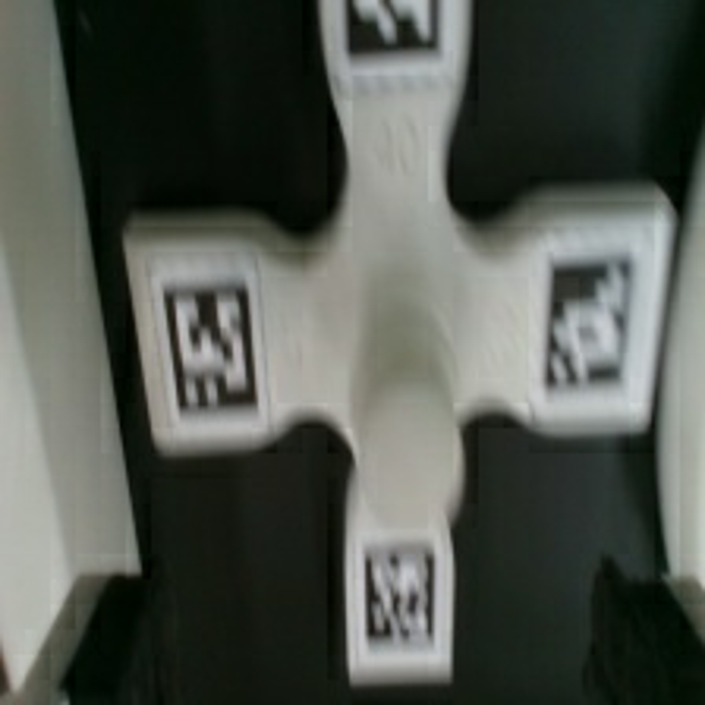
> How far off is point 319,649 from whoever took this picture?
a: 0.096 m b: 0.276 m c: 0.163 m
c
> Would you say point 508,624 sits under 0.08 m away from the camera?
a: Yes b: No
b
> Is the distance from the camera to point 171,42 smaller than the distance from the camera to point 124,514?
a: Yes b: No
a
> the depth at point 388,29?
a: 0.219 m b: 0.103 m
b
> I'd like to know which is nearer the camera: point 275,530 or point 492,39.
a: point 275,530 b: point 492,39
b
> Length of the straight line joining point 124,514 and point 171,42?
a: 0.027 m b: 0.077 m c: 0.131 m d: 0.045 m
b
